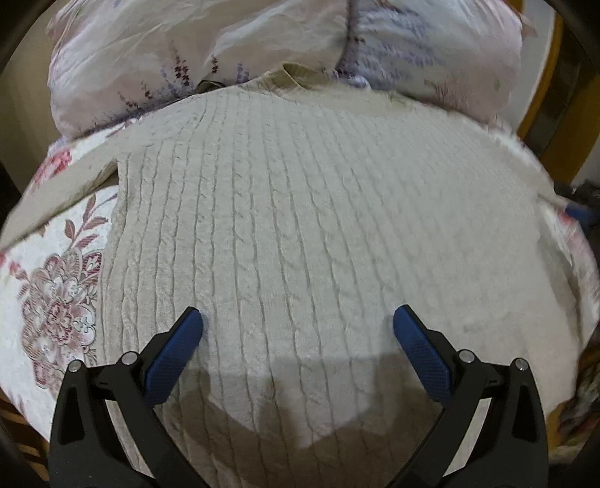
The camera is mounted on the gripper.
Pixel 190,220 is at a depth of 6.1 inches.
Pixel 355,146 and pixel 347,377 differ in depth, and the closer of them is pixel 347,377.
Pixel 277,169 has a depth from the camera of 7.5 inches.
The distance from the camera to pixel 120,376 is 2.1 inches.
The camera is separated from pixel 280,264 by 5.6 inches.
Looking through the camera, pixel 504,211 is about 7.7 inches away.
